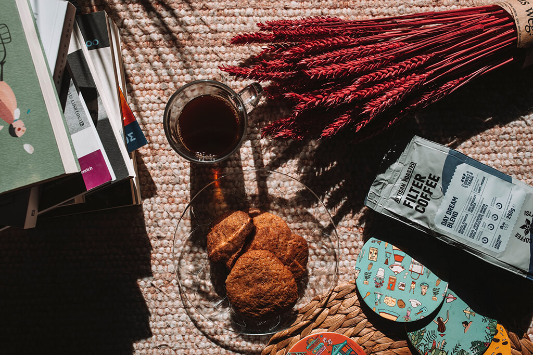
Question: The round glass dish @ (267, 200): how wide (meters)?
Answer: My estimate is 0.190 meters.

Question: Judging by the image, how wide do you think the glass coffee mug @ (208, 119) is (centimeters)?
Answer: I'd estimate 11.7 centimeters.

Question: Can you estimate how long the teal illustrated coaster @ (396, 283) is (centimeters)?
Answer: That's around 10.5 centimeters.

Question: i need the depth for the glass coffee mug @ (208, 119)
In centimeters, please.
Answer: The depth is 44.8 centimeters.

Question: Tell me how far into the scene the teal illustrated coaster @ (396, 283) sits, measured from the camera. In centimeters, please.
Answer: Around 46.2 centimeters.

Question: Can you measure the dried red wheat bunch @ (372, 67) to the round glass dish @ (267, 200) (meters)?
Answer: My estimate is 0.186 meters.

